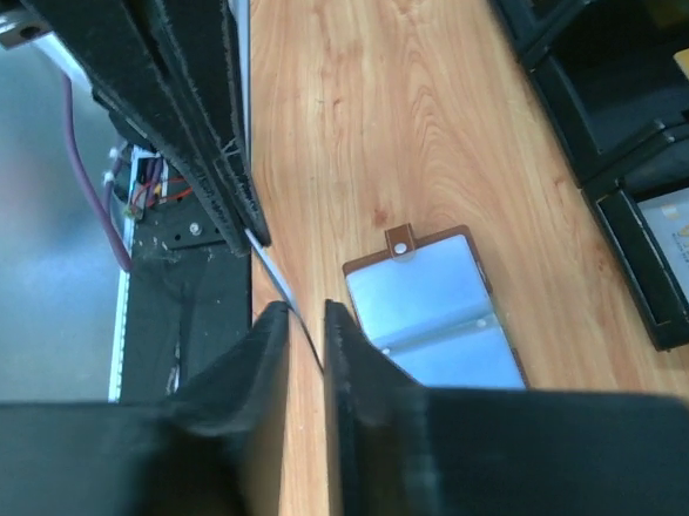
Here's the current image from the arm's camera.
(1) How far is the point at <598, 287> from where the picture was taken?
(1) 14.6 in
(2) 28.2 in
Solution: 1
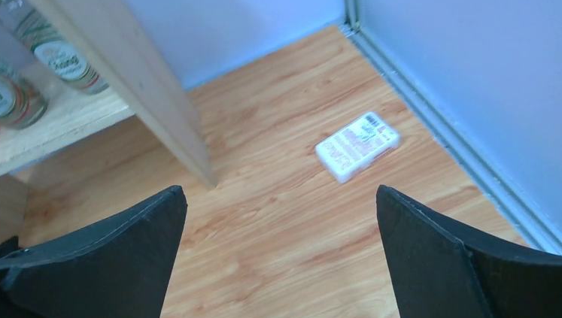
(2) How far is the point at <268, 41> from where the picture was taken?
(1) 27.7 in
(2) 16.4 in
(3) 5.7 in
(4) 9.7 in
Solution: 1
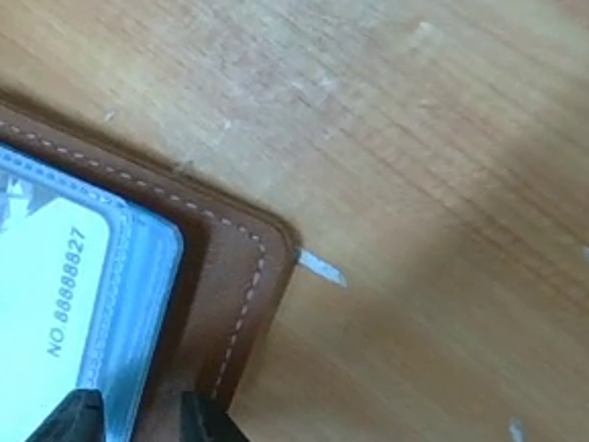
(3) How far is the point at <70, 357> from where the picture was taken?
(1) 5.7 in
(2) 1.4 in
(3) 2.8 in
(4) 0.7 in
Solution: 1
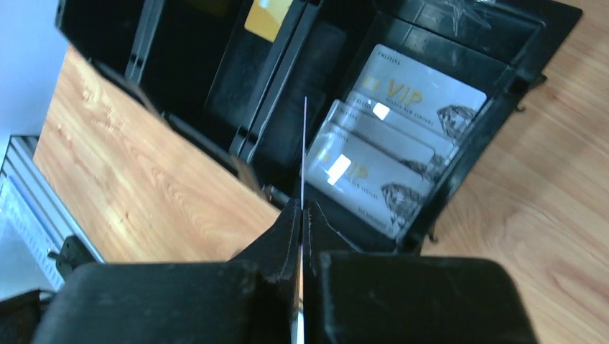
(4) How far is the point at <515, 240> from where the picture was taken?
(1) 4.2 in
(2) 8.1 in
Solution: 2
